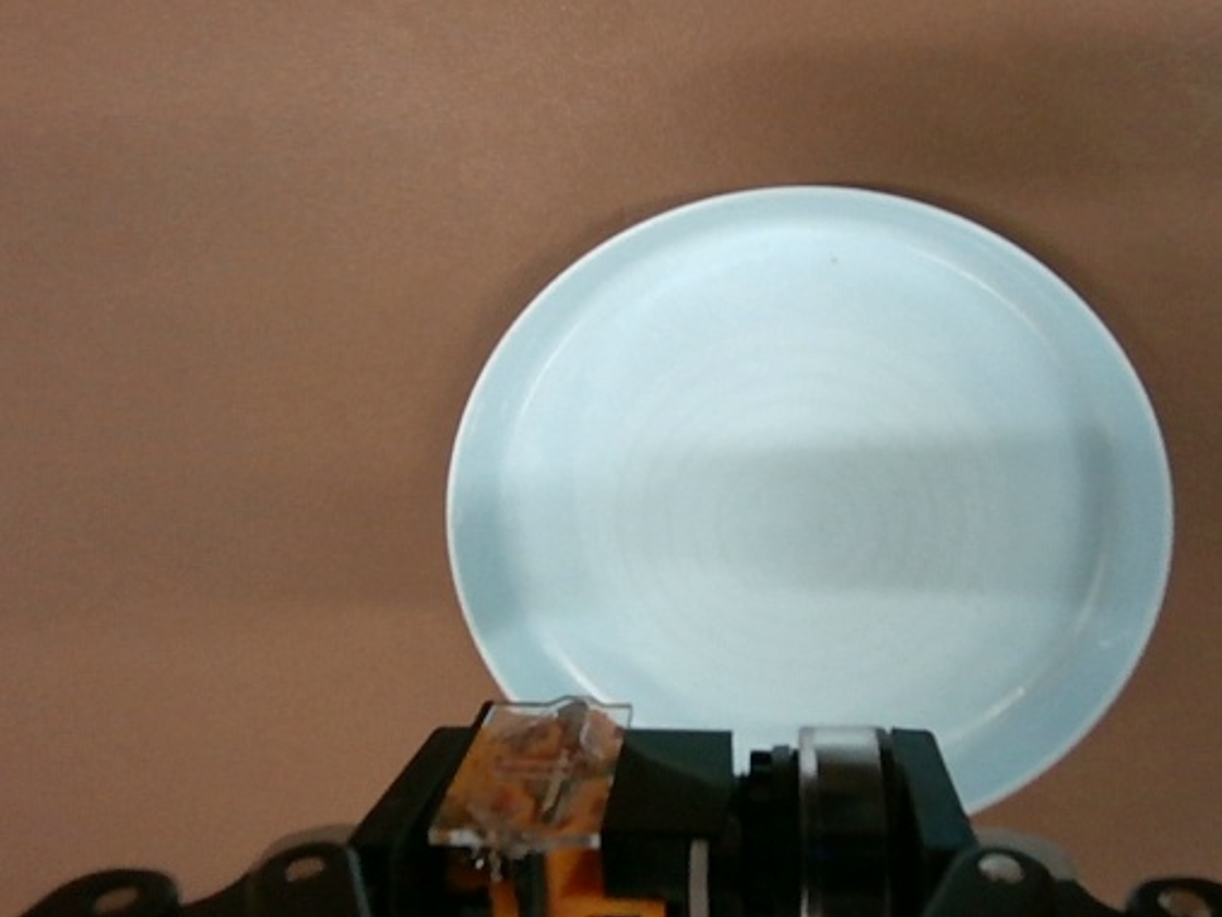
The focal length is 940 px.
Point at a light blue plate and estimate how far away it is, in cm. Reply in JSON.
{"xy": [809, 460], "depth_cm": 24.4}
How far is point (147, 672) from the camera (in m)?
0.286
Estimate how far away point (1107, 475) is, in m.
0.234
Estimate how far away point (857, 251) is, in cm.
22.2
